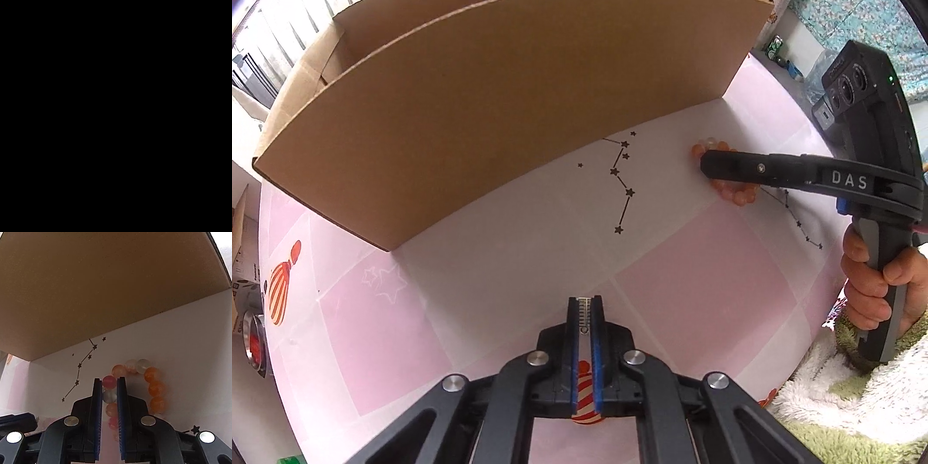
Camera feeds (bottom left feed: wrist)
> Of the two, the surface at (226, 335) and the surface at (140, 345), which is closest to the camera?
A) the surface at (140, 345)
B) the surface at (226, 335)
B
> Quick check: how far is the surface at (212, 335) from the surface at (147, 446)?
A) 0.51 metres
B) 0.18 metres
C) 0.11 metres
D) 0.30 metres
C
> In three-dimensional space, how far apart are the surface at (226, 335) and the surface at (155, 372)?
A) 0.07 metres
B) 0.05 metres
A
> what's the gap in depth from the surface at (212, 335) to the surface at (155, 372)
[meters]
0.02 metres
